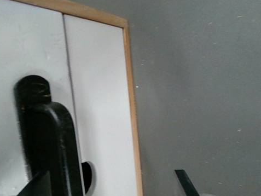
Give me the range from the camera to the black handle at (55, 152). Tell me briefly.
Around 5.6 inches.
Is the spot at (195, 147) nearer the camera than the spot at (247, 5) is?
nope
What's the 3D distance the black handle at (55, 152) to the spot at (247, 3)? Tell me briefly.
Around 8.9 inches.
